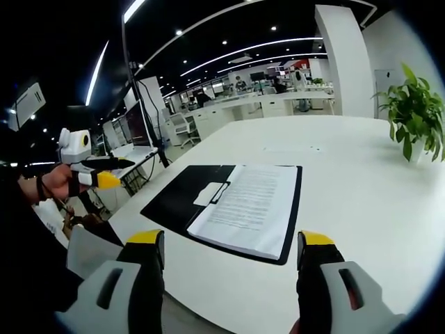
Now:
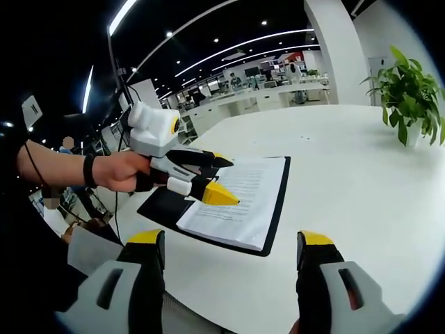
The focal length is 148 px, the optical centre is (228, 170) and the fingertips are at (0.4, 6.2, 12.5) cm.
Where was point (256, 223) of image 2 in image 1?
[273, 232]
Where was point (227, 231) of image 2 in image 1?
[244, 240]
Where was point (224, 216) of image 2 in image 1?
[239, 224]
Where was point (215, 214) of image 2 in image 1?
[229, 222]
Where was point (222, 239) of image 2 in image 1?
[238, 247]
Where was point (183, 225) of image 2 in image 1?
[195, 232]
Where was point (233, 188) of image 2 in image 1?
[247, 195]
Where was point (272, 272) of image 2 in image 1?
[280, 277]
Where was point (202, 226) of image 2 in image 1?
[216, 234]
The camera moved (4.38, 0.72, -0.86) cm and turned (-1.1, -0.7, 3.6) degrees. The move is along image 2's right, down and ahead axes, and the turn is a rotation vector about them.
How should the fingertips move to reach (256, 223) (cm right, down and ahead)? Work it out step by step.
Match in image 1: (273, 232)
Lens distortion: too large to triangulate
Depth by eye ≈ 26.8 cm
Right of the camera ≈ 5.4 cm
Down from the camera ≈ 10.2 cm
Offset = (right, down, depth) - fingertips = (5.4, 10.2, 26.8) - (0.4, 6.2, 12.5) = (5.0, 4.0, 14.3) cm
Would the fingertips close on that exact spot? no
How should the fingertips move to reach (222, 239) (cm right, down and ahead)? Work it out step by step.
Match in image 1: (238, 247)
Lens distortion: too large to triangulate
Depth by eye ≈ 26.3 cm
Right of the camera ≈ -1.2 cm
Down from the camera ≈ 13.3 cm
Offset = (right, down, depth) - fingertips = (-1.2, 13.3, 26.3) - (0.4, 6.2, 12.5) = (-1.6, 7.1, 13.8) cm
Would the fingertips close on that exact spot? no
